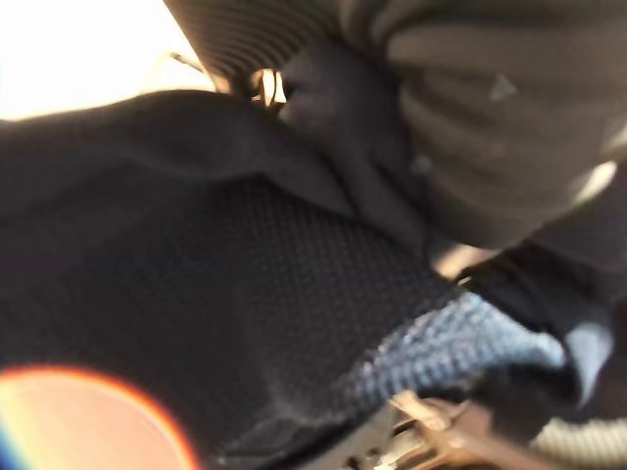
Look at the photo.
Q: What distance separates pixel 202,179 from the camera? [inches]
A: 2.7in
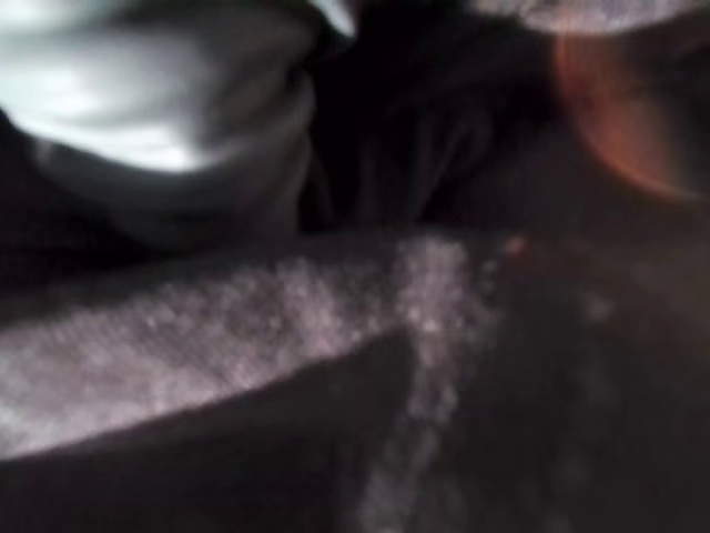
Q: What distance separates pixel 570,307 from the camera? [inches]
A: 2.6in
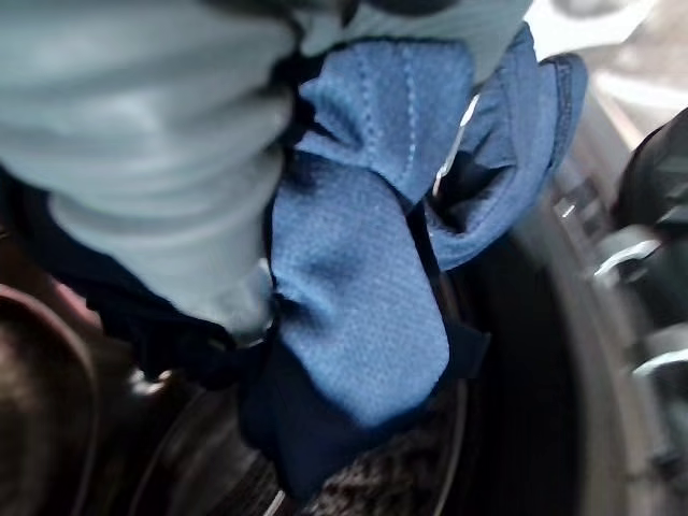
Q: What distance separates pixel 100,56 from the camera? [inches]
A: 1.3in
